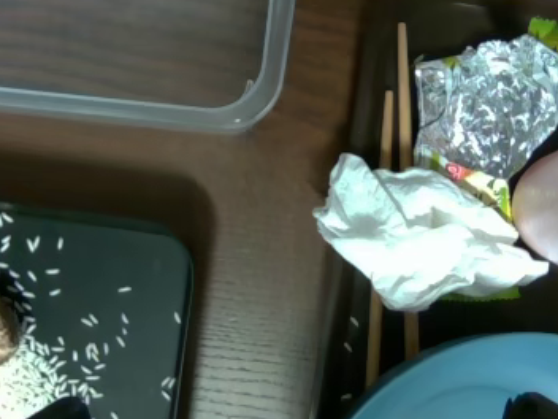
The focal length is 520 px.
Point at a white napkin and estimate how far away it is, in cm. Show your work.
Position in the image: (417, 234)
Opposite edges: (343, 154), (477, 296)
Span in the image = √((477 - 343)² + (296 - 154)²) = 195 px
Real span ≈ 9.7 cm
Depth = focal length · real span / span in the image = 520 · 9.7 / 195 = 25.9 cm
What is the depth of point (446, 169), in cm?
25.8
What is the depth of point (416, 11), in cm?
26.9
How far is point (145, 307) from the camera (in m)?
0.277
